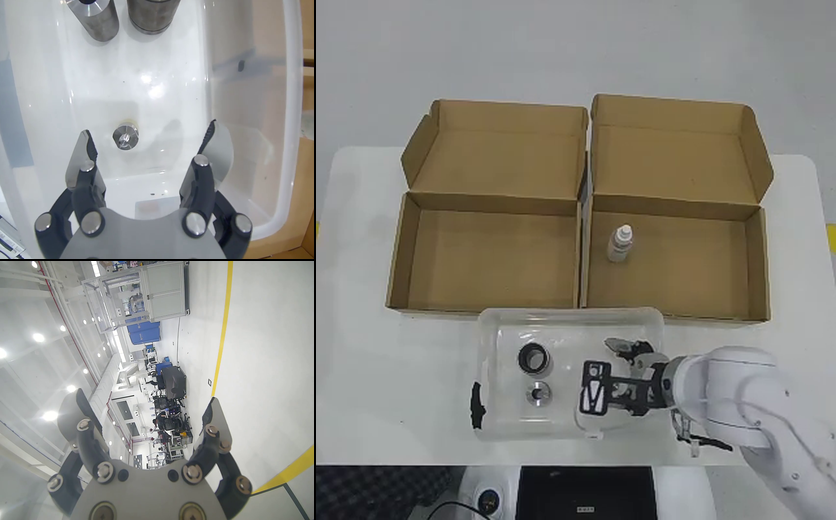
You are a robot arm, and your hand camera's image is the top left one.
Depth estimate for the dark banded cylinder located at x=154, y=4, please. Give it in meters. Somewhere near 0.104 meters.
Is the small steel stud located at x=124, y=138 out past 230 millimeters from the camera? no
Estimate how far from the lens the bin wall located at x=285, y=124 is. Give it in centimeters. 9.1 centimeters.
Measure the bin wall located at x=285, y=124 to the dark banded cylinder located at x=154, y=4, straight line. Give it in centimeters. Around 12.9 centimeters.
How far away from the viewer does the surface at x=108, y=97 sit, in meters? Its depth is about 0.167 meters.
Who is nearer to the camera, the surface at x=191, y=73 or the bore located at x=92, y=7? That's the bore located at x=92, y=7.
